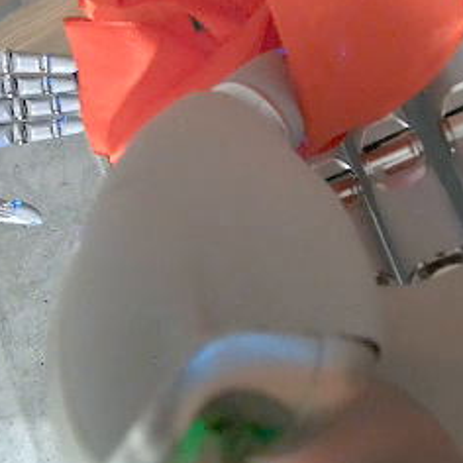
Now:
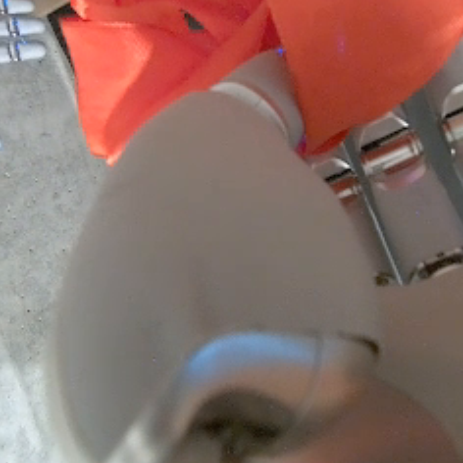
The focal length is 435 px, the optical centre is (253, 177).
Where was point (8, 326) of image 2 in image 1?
[21, 379]
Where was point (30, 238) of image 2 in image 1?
[46, 288]
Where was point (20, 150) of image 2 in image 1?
[40, 200]
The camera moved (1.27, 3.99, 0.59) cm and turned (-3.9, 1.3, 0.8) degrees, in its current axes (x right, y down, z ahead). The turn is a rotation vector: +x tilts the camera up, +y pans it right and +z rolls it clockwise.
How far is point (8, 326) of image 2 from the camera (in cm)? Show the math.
Match in image 1: (21, 379)
Lens distortion: small, but non-square pixels can throw off triangulation
Depth by eye ≈ 79.5 cm
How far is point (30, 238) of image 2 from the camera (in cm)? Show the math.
Match in image 1: (46, 288)
Lens distortion: small, but non-square pixels can throw off triangulation
Depth by eye ≈ 85.4 cm
